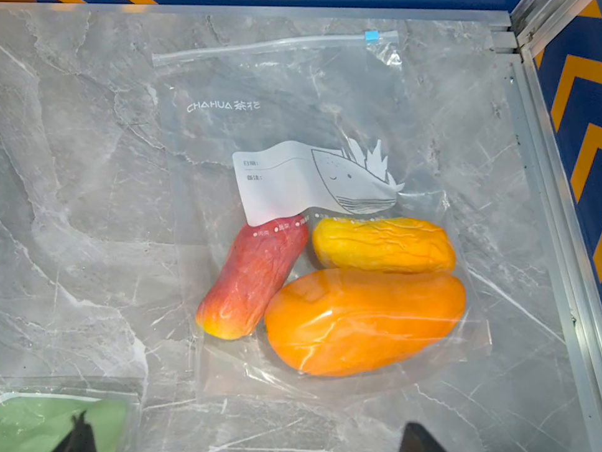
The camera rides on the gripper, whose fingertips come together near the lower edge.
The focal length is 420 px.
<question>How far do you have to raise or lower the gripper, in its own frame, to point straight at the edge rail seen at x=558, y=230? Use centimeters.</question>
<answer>down: 11.7cm</answer>
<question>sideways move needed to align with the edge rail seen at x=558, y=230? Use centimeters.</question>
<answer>right: 30.7cm</answer>
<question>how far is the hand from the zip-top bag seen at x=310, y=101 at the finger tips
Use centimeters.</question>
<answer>38.3cm</answer>
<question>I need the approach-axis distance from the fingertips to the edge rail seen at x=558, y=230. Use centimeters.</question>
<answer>30.3cm</answer>
